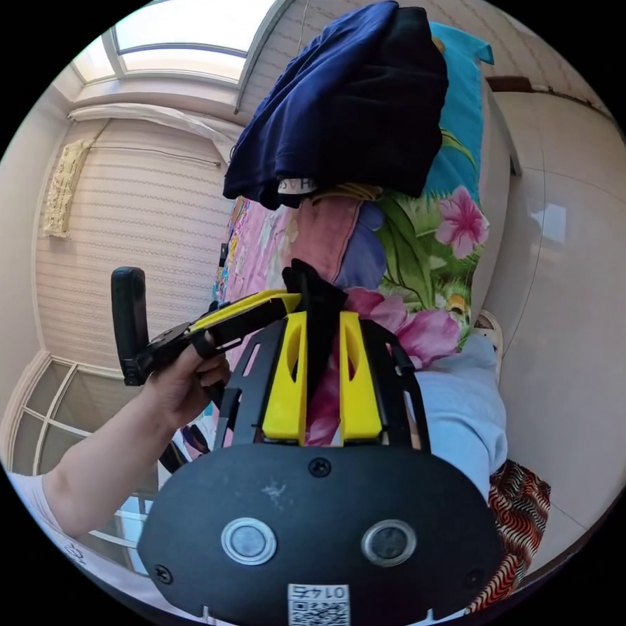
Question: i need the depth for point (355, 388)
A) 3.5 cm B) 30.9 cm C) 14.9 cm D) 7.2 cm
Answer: D) 7.2 cm

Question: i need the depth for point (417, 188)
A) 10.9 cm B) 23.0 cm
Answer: A) 10.9 cm

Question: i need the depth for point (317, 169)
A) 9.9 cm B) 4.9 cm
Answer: A) 9.9 cm

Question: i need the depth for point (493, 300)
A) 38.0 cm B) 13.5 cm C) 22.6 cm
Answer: A) 38.0 cm

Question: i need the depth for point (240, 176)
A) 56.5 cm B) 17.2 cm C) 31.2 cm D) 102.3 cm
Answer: B) 17.2 cm

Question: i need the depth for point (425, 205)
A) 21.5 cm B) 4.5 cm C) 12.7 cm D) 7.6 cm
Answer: C) 12.7 cm

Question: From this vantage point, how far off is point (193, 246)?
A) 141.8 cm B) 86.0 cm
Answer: A) 141.8 cm

